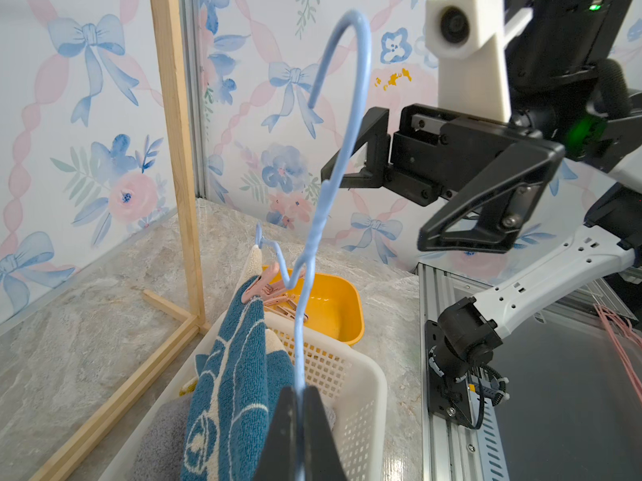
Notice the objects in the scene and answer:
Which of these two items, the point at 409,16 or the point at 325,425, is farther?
the point at 409,16

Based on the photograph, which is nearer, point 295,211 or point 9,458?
point 9,458

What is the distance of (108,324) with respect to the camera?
1.516 ft

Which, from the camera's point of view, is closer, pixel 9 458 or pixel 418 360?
pixel 9 458

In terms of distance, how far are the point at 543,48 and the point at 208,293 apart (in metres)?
0.592

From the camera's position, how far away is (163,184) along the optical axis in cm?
73.8

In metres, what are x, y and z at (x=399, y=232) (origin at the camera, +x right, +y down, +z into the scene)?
(0.219, -0.021, 0.796)

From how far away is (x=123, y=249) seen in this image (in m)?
0.616

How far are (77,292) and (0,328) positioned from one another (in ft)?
0.378

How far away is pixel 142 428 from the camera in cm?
27.3

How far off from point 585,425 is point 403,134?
2.088 ft

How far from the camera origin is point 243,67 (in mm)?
677

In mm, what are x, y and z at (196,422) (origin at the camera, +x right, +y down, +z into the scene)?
(-101, 137, 207)

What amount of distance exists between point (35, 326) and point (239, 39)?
0.704 meters

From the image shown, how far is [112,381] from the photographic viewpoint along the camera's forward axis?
15.52 inches

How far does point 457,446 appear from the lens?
444mm

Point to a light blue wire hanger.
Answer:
(354, 121)

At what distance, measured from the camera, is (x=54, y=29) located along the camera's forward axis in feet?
1.350
